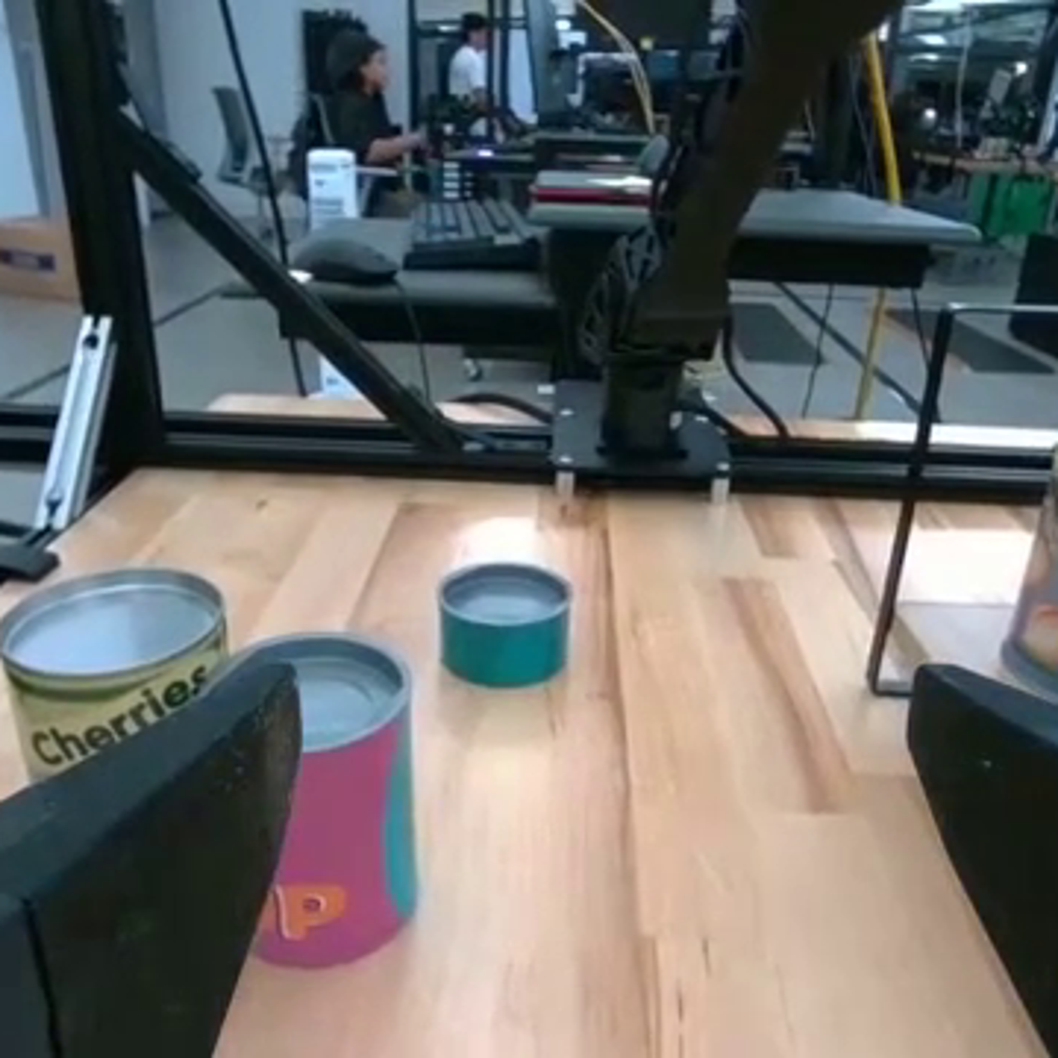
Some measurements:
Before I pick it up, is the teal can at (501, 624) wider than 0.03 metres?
yes
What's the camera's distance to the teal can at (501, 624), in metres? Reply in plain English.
From where the picture was taken, the teal can at (501, 624) is about 0.432 metres away.
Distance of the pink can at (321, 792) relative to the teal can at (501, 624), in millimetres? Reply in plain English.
Taking depth into account, the teal can at (501, 624) and the pink can at (321, 792) are 173 millimetres apart.
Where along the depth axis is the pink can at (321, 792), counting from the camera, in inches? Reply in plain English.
The pink can at (321, 792) appears at a camera distance of 10.5 inches.
